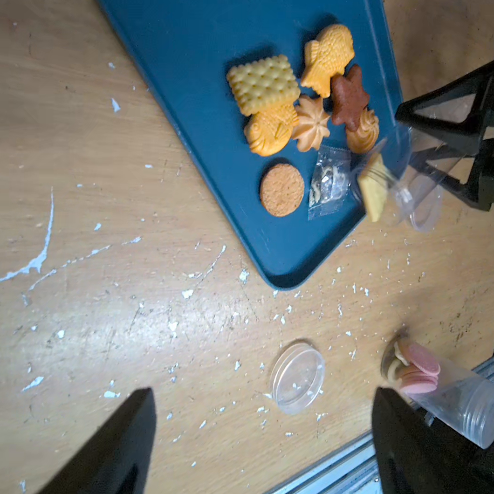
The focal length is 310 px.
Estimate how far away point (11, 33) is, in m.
0.16
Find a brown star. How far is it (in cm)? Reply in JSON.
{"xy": [351, 99], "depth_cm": 27.3}
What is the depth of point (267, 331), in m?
0.30
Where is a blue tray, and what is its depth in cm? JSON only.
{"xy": [205, 9], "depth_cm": 20.8}
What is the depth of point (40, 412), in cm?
20.1
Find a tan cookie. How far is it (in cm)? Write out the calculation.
Pixel: (283, 180)
Endpoints: (264, 207), (299, 172)
Size in the image = √((299 − 264)² + (207 − 172)²) = 49 px
Actual size ≈ 4.2 cm
Distance = focal length × actual size ÷ size in the image = 310 × 4.2 ÷ 49 = 26.6 cm
